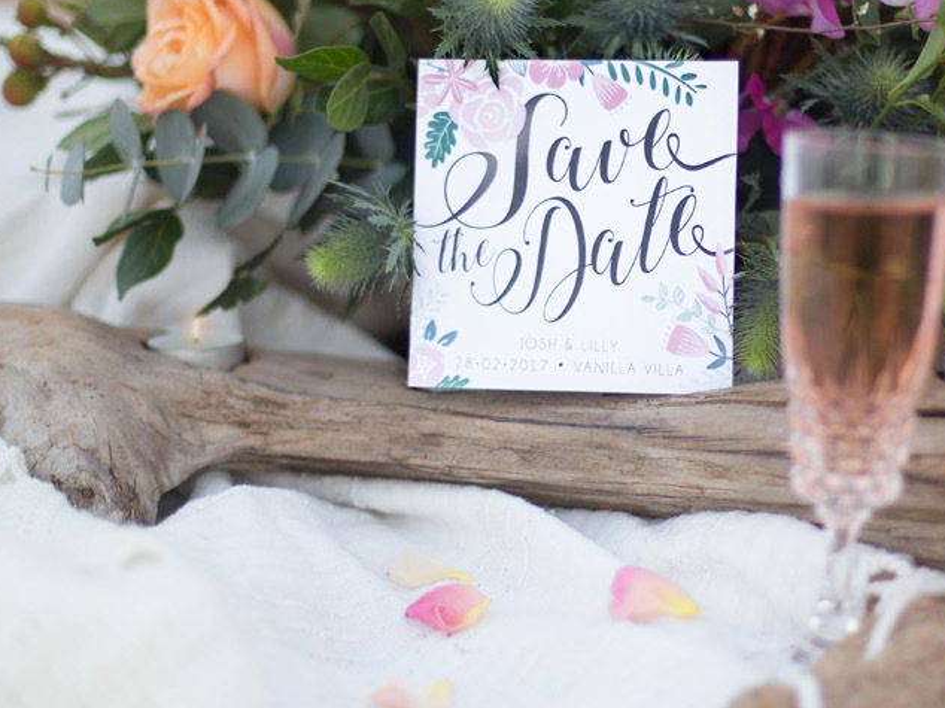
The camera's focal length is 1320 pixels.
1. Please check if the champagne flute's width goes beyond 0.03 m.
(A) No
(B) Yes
B
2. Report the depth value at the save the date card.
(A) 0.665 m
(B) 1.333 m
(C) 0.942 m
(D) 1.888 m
A
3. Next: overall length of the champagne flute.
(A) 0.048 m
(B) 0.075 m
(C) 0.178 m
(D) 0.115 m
C
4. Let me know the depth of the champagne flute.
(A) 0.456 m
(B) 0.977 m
A
